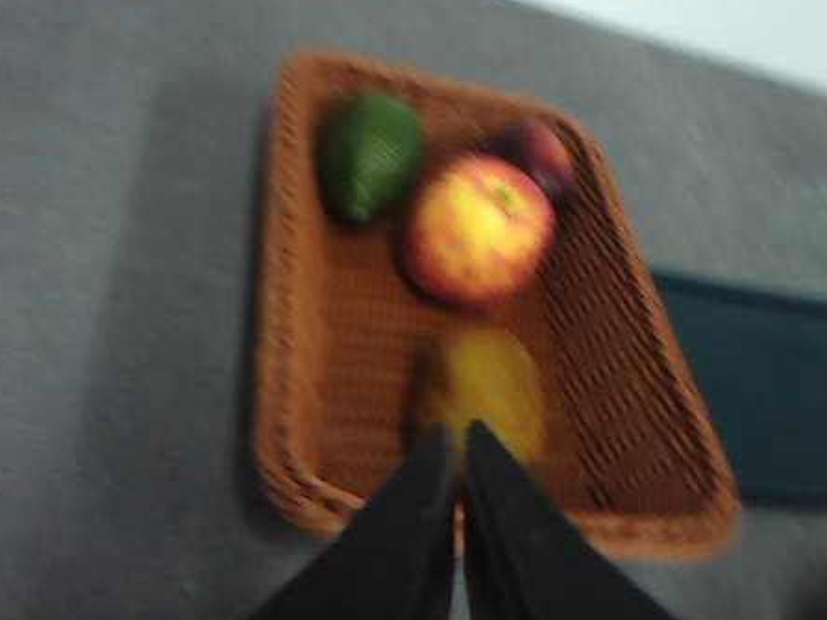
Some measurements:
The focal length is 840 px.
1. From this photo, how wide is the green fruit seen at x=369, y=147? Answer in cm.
5.2 centimeters
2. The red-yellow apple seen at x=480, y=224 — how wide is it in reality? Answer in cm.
6.8 centimeters
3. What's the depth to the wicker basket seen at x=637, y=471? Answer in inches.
14.7 inches
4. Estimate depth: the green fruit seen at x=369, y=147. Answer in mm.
423 millimeters
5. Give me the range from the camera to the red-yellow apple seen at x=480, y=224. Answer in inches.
15.4 inches
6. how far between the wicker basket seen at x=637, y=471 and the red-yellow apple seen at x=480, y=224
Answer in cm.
13.1 centimeters
